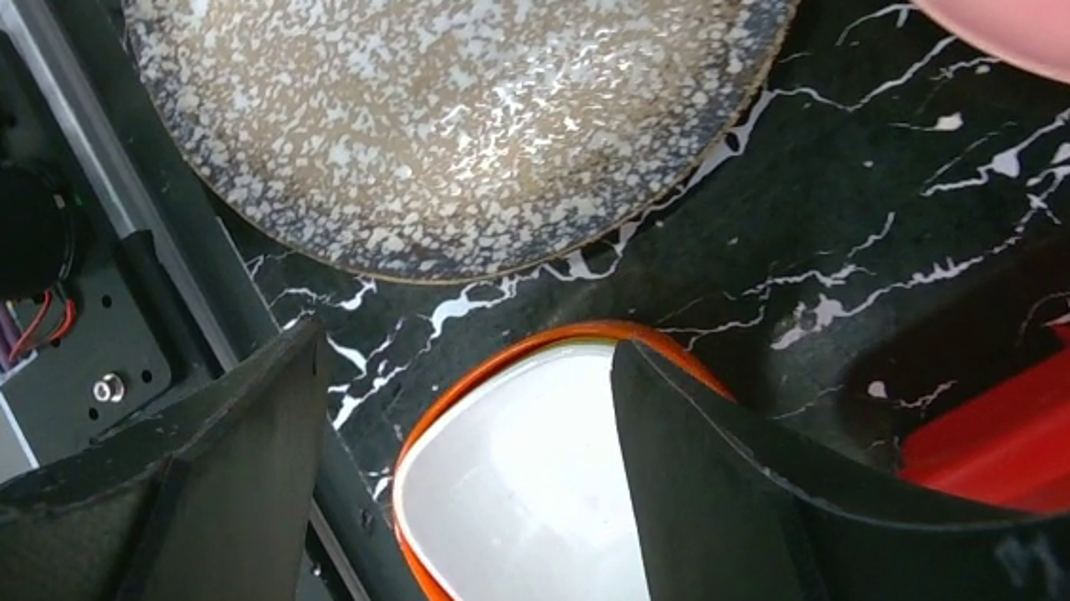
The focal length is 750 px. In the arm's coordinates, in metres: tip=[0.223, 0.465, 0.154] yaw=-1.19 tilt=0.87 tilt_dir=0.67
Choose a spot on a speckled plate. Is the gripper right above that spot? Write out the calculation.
Speckled plate: at (444, 27)
Where the gripper would land: (587, 288)
Offset right in the picture ≈ -0.050 m
Offset up in the picture ≈ 0.099 m
Picture right, in the arm's axes = (cos(yaw), sin(yaw)) = (cos(-1.19), sin(-1.19)) = (0.372, -0.928)
Picture up, in the arm's axes = (-sin(yaw), cos(yaw)) = (0.928, 0.372)
Move = offset right × picture right + offset up × picture up = -0.050 × (0.372, -0.928) + 0.099 × (0.928, 0.372) = (0.073, 0.083) m
Target = tip + move = (0.223, 0.465) + (0.073, 0.083) = (0.296, 0.548) m
Distance to move = √(0.073² + 0.083²) = 0.111 m
Lined up (within 0.02 m)? 0.111 ≥ 0.02, so no
